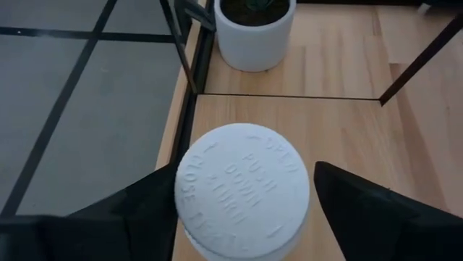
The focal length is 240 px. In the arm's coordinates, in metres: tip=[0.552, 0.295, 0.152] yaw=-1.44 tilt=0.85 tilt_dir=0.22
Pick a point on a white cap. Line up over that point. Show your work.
White cap: at (242, 190)
Spot straight below the gripper: (255, 173)
Gap right in the image ≈ -0.004 m
Gap up in the image ≈ -0.014 m
Image right, in the arm's axes = (cos(yaw), sin(yaw)) = (cos(-1.44), sin(-1.44)) = (0.130, -0.991)
Image up, in the arm's axes = (-sin(yaw), cos(yaw)) = (0.991, 0.130)
Move = gap right × image right + gap up × image up = -0.004 × (0.130, -0.991) + (-0.014) × (0.991, 0.130) = (-0.014, 0.002) m
Goal = tip + move = (0.552, 0.295) + (-0.014, 0.002) = (0.538, 0.297) m
Length of the move = √((-0.014)² + 0.002²) = 0.014 m
Lined up already (within 0.02 m)? 0.014 < 0.02, so yes
